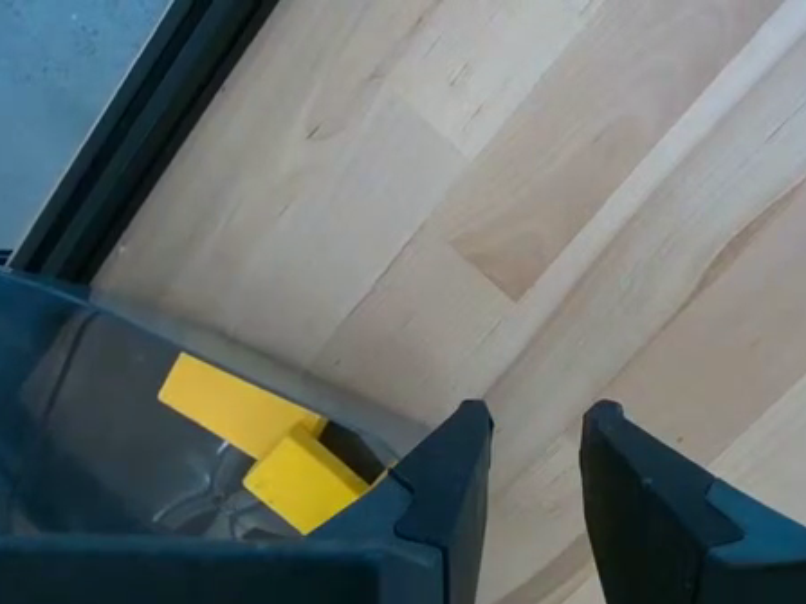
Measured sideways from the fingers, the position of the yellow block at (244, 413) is ten centimetres left.
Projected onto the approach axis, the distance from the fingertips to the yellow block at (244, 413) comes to ten centimetres.
